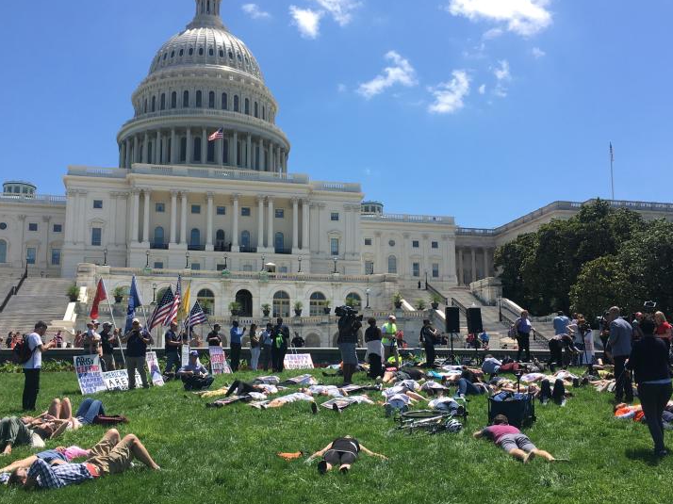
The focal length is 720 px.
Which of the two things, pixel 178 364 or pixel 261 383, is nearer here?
pixel 261 383

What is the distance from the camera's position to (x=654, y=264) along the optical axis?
152 ft

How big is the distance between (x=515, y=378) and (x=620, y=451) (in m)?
8.96

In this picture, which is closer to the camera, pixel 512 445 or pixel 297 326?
pixel 512 445

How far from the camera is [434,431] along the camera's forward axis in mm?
12712

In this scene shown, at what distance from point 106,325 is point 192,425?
12.5m

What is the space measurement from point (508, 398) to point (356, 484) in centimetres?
469

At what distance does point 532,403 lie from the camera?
1342 centimetres

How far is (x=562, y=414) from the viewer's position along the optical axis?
14260 millimetres

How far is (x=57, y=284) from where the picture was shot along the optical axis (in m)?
69.5

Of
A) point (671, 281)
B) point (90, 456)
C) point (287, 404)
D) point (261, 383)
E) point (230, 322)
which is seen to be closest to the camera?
point (90, 456)

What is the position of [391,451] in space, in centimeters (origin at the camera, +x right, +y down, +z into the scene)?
(87, 314, 1135)

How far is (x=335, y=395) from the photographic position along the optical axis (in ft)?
56.4

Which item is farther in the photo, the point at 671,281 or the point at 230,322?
the point at 230,322

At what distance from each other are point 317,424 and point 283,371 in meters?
10.9

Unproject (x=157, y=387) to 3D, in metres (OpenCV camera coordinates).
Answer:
(-5.13, 3.91, 20.69)

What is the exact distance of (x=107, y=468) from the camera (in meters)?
10.1

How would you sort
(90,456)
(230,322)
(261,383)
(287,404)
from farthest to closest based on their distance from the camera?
1. (230,322)
2. (261,383)
3. (287,404)
4. (90,456)

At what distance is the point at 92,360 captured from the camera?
66.4ft

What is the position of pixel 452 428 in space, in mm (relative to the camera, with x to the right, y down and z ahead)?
(2037, 3090, 12662)

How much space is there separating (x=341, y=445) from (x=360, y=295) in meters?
61.3

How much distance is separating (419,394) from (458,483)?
24.1ft

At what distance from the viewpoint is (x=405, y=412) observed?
1415 cm
